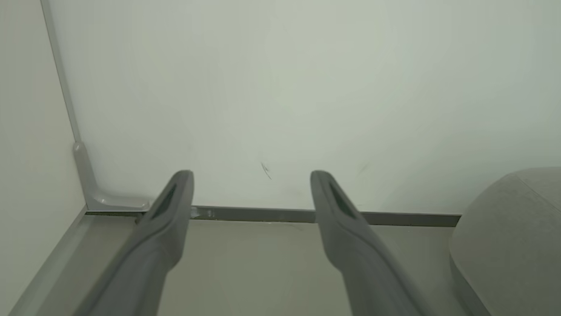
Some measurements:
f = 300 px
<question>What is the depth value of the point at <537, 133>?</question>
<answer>32.1 in.</answer>
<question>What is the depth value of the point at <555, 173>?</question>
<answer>22.0 in.</answer>
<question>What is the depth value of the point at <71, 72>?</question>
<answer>25.1 in.</answer>
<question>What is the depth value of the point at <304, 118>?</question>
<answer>29.3 in.</answer>
